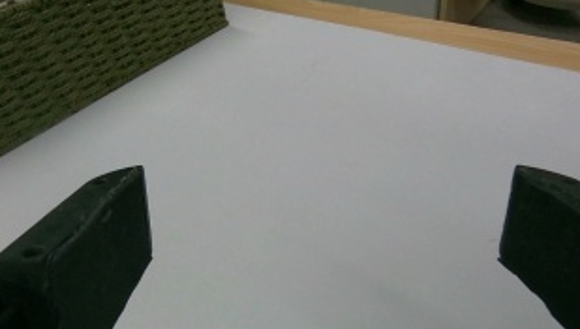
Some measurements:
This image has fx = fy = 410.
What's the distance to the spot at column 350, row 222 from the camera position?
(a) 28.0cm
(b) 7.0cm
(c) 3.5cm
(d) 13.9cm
(a) 28.0cm
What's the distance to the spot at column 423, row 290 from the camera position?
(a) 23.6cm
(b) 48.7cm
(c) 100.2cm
(a) 23.6cm
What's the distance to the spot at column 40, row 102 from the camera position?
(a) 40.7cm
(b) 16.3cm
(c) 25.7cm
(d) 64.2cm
(a) 40.7cm
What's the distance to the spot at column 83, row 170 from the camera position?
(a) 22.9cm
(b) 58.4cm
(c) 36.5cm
(c) 36.5cm
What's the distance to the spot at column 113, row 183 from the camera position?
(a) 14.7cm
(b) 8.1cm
(b) 8.1cm
